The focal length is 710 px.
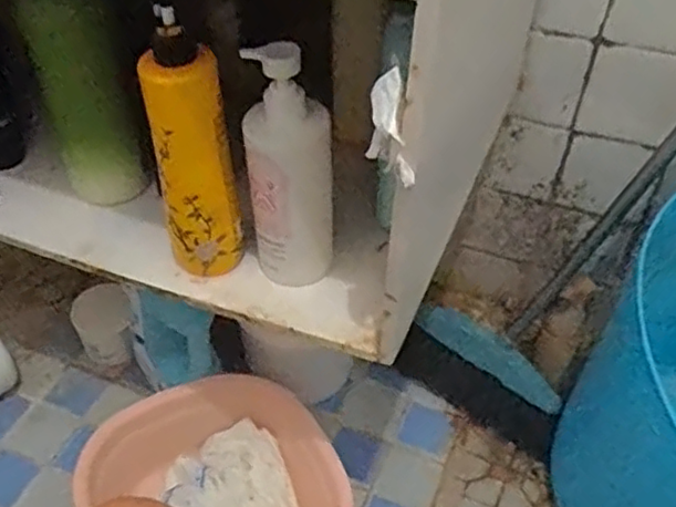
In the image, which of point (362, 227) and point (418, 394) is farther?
point (418, 394)

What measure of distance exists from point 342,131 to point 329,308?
150 millimetres

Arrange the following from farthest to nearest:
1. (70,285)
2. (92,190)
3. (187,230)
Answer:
(70,285) > (92,190) > (187,230)

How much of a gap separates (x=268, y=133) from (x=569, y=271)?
0.464m

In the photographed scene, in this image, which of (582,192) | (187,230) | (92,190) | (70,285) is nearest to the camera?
(187,230)

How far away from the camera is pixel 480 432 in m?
0.946

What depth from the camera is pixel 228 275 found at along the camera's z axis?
2.107ft

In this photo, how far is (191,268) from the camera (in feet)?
2.076

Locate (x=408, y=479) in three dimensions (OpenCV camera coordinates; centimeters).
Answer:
(8.9, 28.4, 88.1)

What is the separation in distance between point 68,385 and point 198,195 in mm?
540

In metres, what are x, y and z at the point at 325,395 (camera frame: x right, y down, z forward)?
(-0.017, 0.198, 0.979)

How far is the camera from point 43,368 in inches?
38.28

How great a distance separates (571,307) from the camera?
2.902 feet

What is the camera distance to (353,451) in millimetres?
921

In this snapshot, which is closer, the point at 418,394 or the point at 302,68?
the point at 302,68

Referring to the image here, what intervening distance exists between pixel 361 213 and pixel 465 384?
43.4cm

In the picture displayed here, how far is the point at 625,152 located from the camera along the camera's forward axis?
891 millimetres

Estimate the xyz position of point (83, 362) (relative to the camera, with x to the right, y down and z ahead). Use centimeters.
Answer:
(-36.0, 15.4, 97.6)

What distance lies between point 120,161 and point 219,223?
24.6 centimetres

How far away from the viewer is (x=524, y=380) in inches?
35.92

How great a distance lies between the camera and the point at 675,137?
756 mm

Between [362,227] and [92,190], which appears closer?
[362,227]

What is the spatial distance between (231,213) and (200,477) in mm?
361
